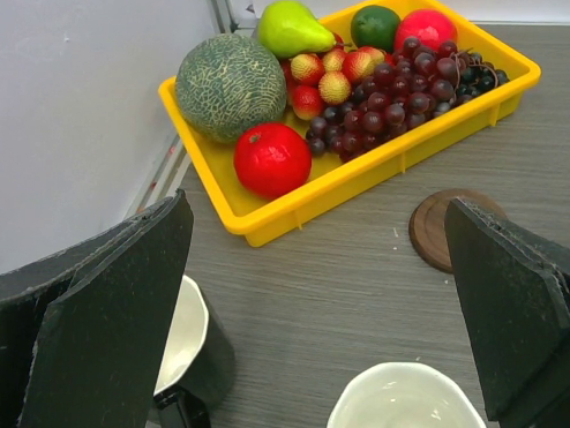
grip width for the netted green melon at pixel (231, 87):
11.2 cm
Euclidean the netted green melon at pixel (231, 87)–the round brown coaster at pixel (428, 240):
24.0 cm
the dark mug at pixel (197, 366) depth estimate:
27.8 cm
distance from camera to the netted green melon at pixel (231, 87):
44.9 cm
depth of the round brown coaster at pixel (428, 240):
41.5 cm
